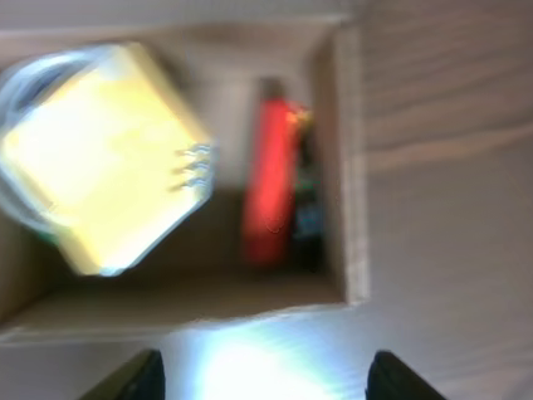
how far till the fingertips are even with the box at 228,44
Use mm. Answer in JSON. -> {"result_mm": 166}
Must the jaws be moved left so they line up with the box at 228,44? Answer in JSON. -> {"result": true}
